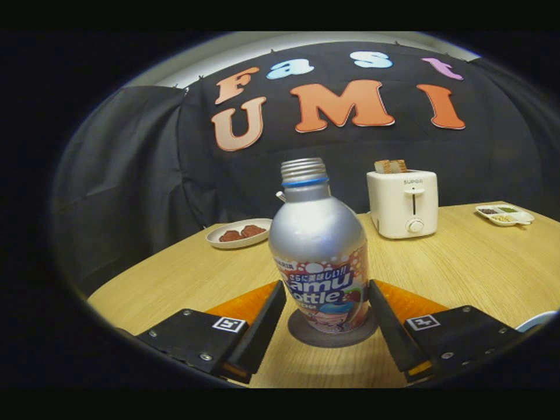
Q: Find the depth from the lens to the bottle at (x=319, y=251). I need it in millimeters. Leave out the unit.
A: 101
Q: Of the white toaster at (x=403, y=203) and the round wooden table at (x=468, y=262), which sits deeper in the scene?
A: white toaster
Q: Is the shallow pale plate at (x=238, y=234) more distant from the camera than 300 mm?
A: yes
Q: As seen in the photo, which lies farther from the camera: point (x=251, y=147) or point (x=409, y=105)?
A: point (x=251, y=147)
